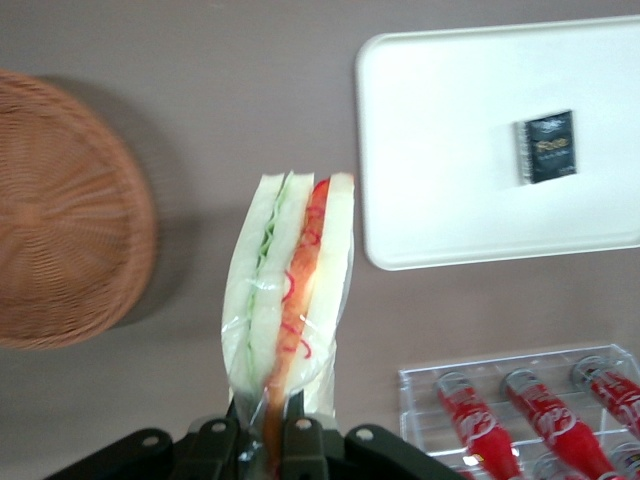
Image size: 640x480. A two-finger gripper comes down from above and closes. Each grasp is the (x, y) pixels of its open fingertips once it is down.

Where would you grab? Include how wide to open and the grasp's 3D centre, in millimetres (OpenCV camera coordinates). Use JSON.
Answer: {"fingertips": [[524, 113], [529, 185]], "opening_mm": 84, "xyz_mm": [238, -110, 450]}

